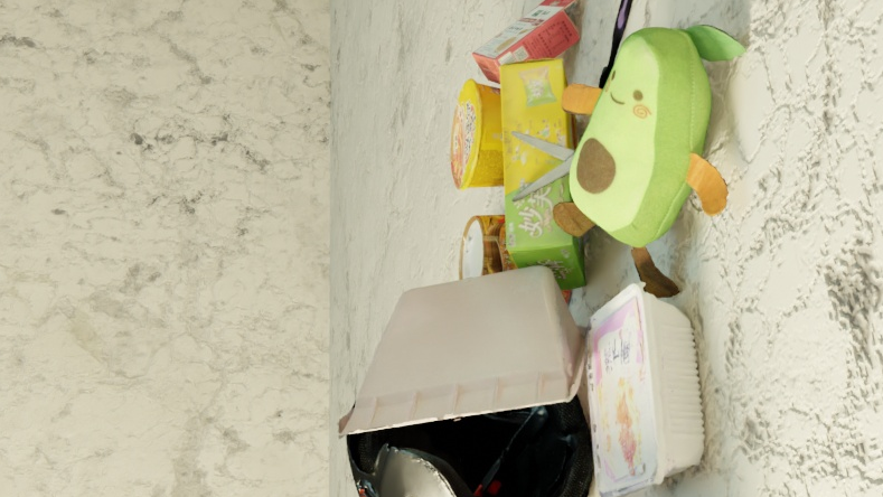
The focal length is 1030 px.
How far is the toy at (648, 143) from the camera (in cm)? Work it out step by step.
Edge pixels: (689, 26), (658, 297)
True size ≈ 23.7 cm
Size in the image = √((689 - 658)² + (297 - 26)²) = 273 px
Distance = focal length · true size / size in the image = 1030 · 23.7 / 273 = 89.4 cm
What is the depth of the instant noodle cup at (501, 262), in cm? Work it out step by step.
Edge pixels: (458, 266), (572, 291)
True size ≈ 14.0 cm
Size in the image = √((572 - 458)² + (291 - 266)²) = 117 px
Distance = focal length · true size / size in the image = 1030 · 14.0 / 117 = 123.2 cm
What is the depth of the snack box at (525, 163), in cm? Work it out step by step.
Edge pixels: (543, 59), (560, 288)
True size ≈ 24.6 cm
Size in the image = √((560 - 543)² + (288 - 59)²) = 230 px
Distance = focal length · true size / size in the image = 1030 · 24.6 / 230 = 110.2 cm
